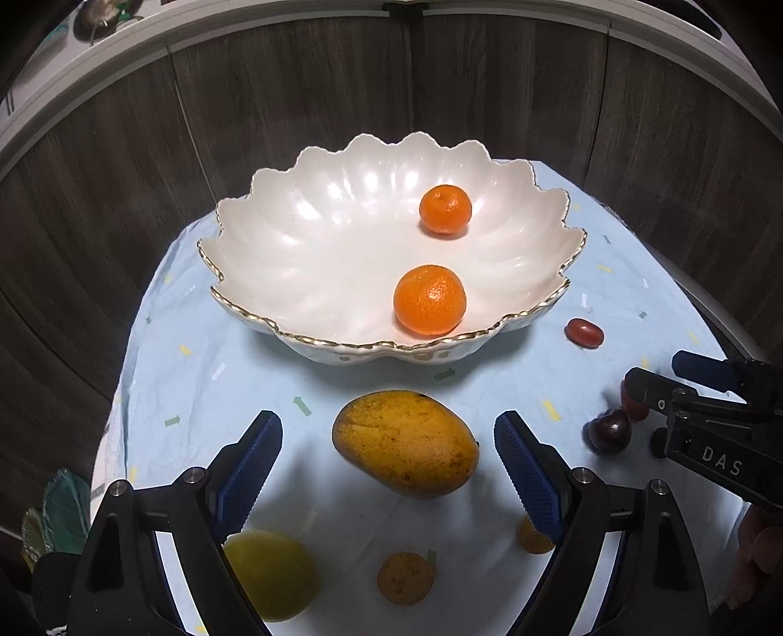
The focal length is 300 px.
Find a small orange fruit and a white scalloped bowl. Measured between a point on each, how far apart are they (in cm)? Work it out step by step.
Small orange fruit: pixel (430, 301), depth ≈ 16.9 cm
White scalloped bowl: pixel (308, 257), depth ≈ 25.0 cm
Difference in the image plane ≈ 10.5 cm
Depth difference = 25.0 − 16.9 = 8.1 cm
Total distance = √(difference in the image plane² + depth difference²) = √(10.5² + 8.1²) = 13.3 cm
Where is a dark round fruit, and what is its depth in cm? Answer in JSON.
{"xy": [607, 431], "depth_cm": 13.0}
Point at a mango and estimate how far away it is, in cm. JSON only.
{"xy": [403, 438], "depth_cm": 12.8}
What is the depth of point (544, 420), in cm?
15.7
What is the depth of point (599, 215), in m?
0.279
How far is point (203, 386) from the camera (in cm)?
18.2
